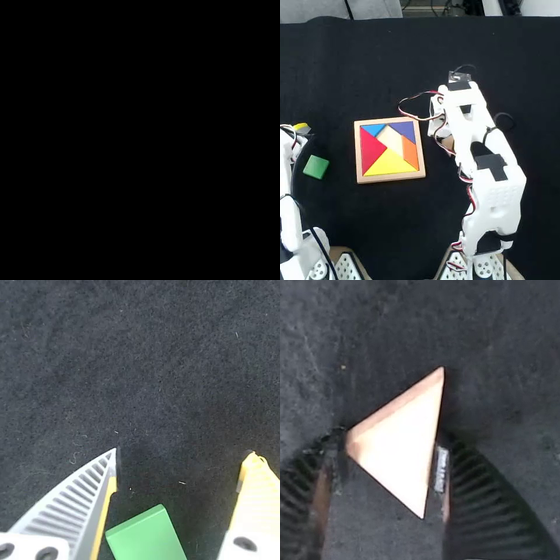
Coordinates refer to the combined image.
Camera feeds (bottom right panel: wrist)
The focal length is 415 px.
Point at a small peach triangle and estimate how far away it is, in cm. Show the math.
Position in the image: (399, 430)
Edges: (350, 430), (435, 443)
Span in pixels = √((435 − 350)² + (443 − 430)²) = 86 px
Physical span ≈ 2.4 cm
Distance = focal length × physical span ÷ span in pixels = 415 × 2.4 ÷ 86 = 11.6 cm
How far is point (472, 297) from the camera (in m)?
0.10
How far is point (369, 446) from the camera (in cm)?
11.5
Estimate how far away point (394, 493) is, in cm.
12.5
